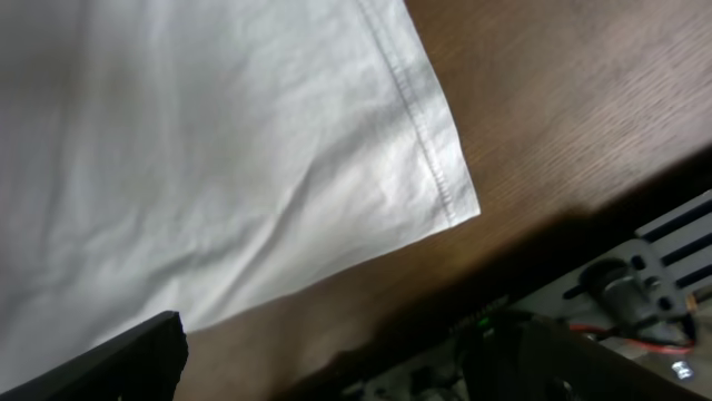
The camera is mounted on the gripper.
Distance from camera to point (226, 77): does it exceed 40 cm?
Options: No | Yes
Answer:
No
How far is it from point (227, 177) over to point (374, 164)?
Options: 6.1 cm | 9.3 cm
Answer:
9.3 cm
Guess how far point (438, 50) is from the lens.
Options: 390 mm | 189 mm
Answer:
189 mm
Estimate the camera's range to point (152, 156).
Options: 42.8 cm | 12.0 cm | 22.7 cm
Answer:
22.7 cm
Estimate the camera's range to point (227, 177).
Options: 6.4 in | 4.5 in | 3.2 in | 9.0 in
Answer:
9.0 in
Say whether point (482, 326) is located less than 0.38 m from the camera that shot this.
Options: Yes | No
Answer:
Yes
